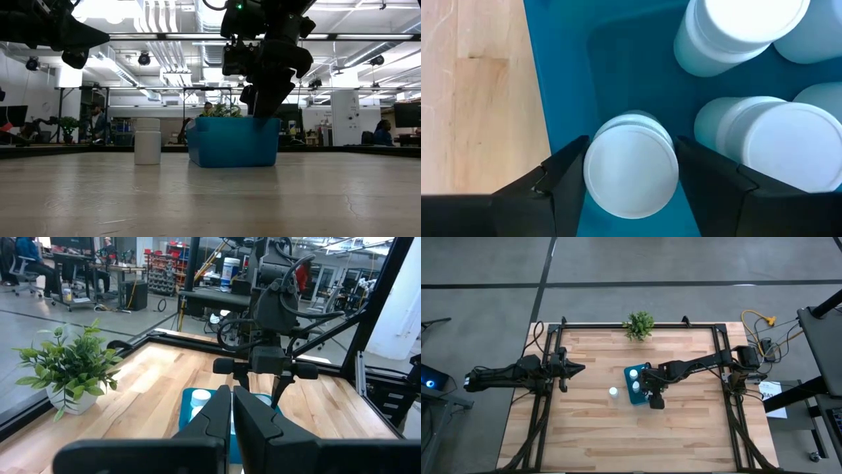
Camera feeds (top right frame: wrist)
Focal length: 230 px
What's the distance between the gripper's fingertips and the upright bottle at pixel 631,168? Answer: 2.7 cm
